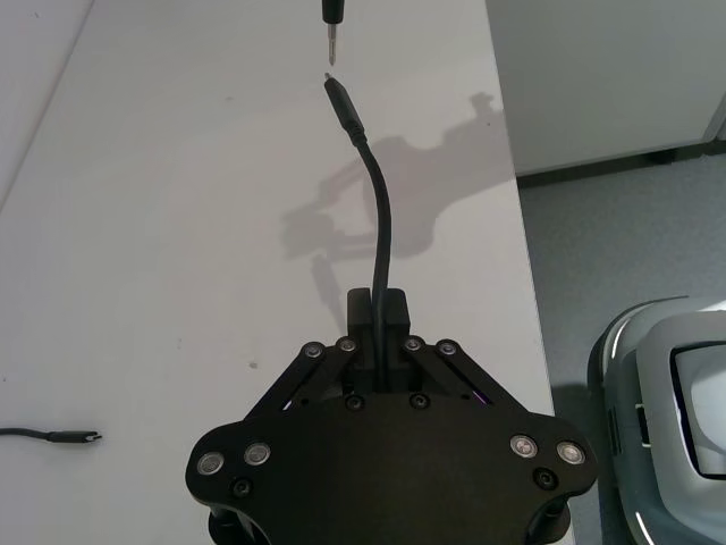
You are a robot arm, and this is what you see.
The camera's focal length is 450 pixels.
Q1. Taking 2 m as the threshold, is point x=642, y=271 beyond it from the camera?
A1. no

